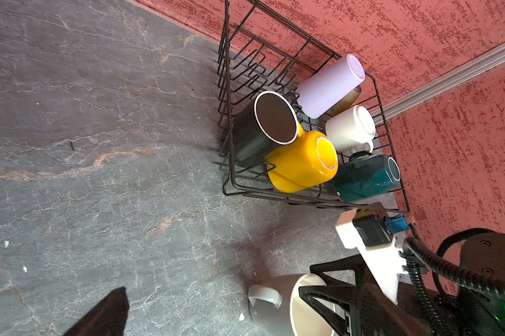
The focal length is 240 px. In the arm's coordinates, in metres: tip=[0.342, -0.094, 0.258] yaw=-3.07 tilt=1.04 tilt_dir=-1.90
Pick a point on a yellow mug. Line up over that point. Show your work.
Yellow mug: at (305, 160)
Spot straight below the gripper: (118, 293)
Offset right in the image ≈ 0.208 m
Offset up in the image ≈ 0.169 m
Image right, in the arm's axes = (cos(yaw), sin(yaw)) = (cos(-3.07), sin(-3.07)) = (-0.997, -0.072)
Image up, in the arm's axes = (-sin(yaw), cos(yaw)) = (0.072, -0.997)
Move = offset right × image right + offset up × image up = 0.208 × (-0.997, -0.072) + 0.169 × (0.072, -0.997) = (-0.195, -0.183) m
Goal = tip + move = (0.342, -0.094) + (-0.195, -0.183) = (0.147, -0.277) m
Distance to move = √((-0.195)² + (-0.183)²) = 0.267 m
Lined up already (within 0.02 m)? 0.267 ≥ 0.02, so no
